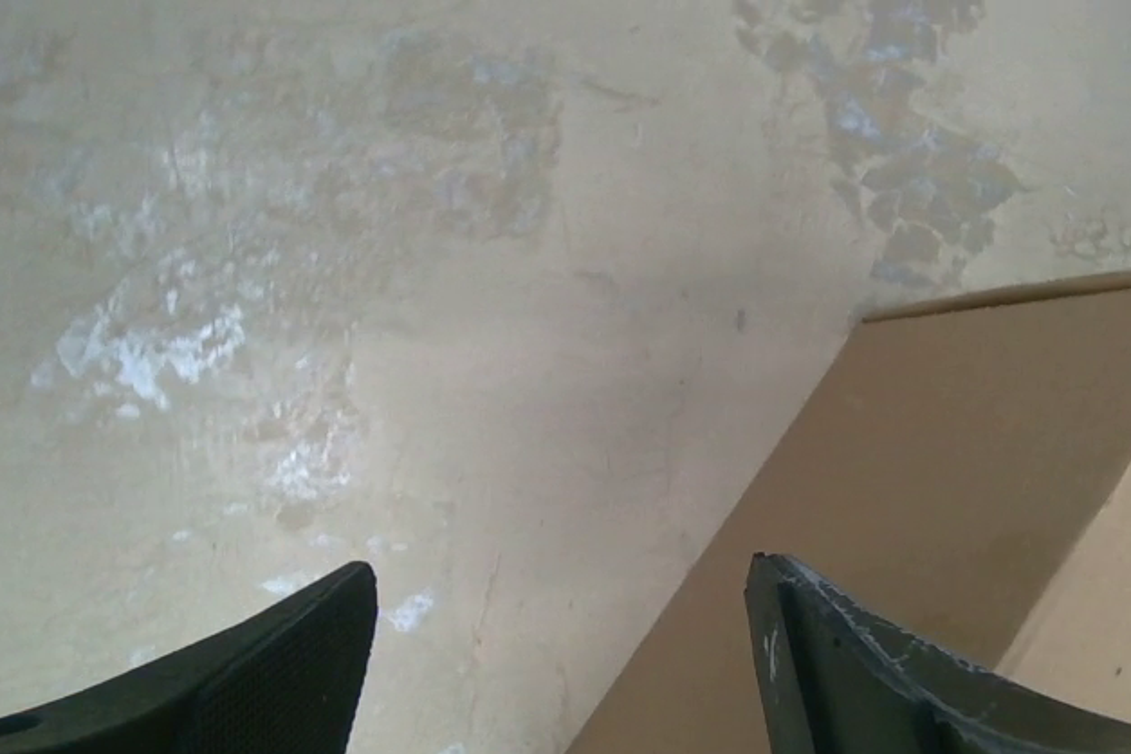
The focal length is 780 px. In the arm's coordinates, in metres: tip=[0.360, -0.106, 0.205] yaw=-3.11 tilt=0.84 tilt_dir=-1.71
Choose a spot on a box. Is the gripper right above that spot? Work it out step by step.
Box: pixel (1061, 473)
Where the gripper would land: (508, 489)
Gap right in the picture ≈ 0.131 m
Gap up in the picture ≈ 0.016 m
Picture right, in the arm's axes = (cos(yaw), sin(yaw)) = (cos(-3.11), sin(-3.11)) = (-1.000, -0.032)
Picture up, in the arm's axes = (-sin(yaw), cos(yaw)) = (0.032, -1.000)
Move = gap right · picture right + gap up · picture up = 0.131 · (-1.000, -0.032) + 0.016 · (0.032, -1.000) = (-0.130, -0.020) m
Goal = tip + move = (0.360, -0.106) + (-0.130, -0.020) = (0.230, -0.126) m
Length of the move = √((-0.130)² + (-0.020)²) = 0.132 m
Lined up (within 0.02 m)? 0.132 ≥ 0.02, so no
